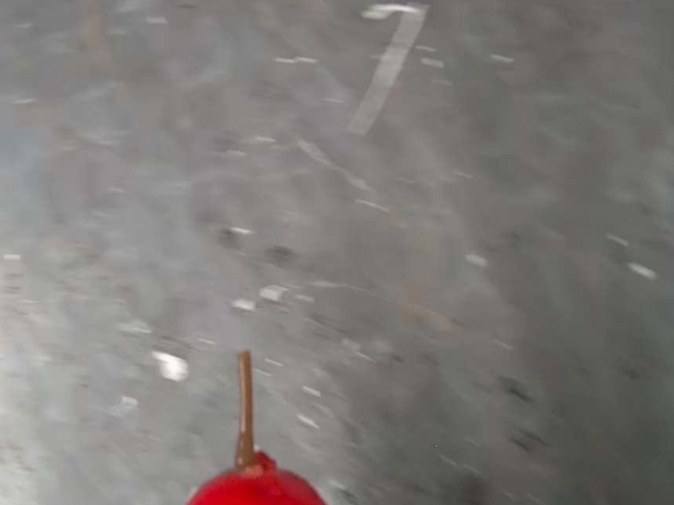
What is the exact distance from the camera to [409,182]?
9.69 inches

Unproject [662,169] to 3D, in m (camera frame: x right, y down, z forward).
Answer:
(0.149, -0.035, 0.272)

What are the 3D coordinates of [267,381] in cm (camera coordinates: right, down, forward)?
(-3.0, 5.1, 21.5)

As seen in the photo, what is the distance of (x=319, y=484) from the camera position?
0.21m

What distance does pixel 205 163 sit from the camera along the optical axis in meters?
0.23

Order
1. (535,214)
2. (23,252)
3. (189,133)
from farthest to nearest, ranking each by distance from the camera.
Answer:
(535,214)
(189,133)
(23,252)

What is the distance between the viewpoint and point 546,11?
278 millimetres

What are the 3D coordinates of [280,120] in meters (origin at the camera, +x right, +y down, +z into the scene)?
(-0.027, -0.055, 0.241)

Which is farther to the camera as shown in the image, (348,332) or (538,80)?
(538,80)

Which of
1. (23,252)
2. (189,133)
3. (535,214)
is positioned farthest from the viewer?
(535,214)

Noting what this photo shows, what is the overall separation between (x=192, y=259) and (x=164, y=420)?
6.4 centimetres

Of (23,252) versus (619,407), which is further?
(619,407)

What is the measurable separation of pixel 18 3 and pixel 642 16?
296mm

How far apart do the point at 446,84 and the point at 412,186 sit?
0.05 m

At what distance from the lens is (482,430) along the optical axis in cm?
22.8

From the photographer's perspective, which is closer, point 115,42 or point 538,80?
point 115,42

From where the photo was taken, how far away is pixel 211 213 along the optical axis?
0.741 feet

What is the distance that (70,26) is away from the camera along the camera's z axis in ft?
0.76

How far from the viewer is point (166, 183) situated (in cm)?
22.5

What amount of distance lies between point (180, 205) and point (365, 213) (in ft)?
0.27

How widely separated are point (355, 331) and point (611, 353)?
114mm

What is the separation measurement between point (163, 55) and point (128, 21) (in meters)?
0.02

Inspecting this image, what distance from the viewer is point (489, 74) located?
0.870 feet
